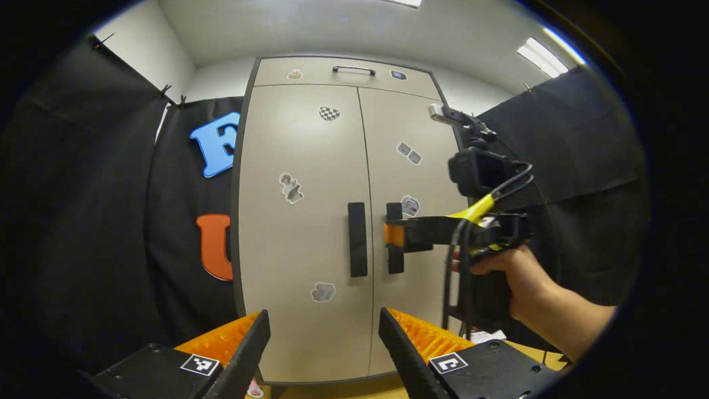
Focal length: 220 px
**Question:** Work out how far the spot at (376, 185) is from the camera's viewpoint.
**Answer:** 397 millimetres

**Question:** please estimate depth for the spot at (263, 372)
**Answer:** 282 millimetres

**Question:** What distance is the spot at (255, 320) from the camera at?
**Answer:** 110 millimetres

**Question:** Is the separation between the spot at (262, 297) and the camera under 710 millimetres? True or false?
**Answer:** true

**Question:** For this image, determine the depth of the spot at (441, 177).
**Answer:** 437 millimetres

